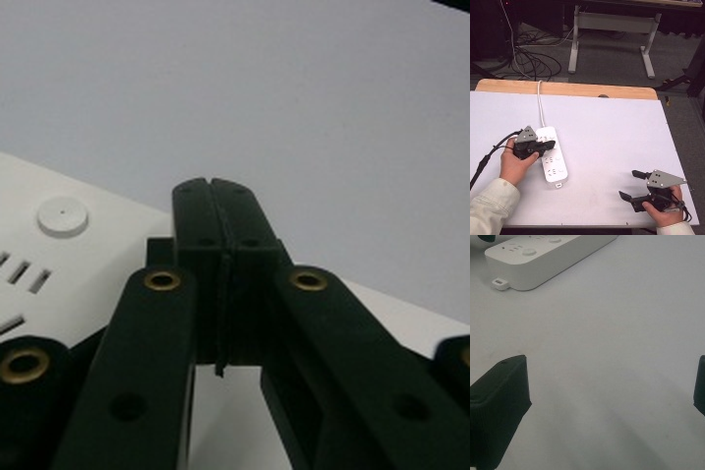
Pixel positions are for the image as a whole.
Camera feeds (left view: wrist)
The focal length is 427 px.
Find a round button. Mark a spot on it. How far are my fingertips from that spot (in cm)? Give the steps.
Where the fingertips would meet: at (197, 216), depth ≈ 10.8 cm
Round button: at (63, 214), depth ≈ 12.5 cm
Ahead = object depth − fingertip depth = 12.5 − 10.8 = 1.7 cm
Right of the fingertips ≈ -3.8 cm
Down from the fingertips ≈ -0.1 cm
Total distance = √(ahead² + right² + down²) = √(1.7² + (-3.8)² + (-0.1)²) = 4.2 cm
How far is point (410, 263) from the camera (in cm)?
17.7
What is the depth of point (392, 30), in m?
0.34
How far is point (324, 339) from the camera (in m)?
0.06
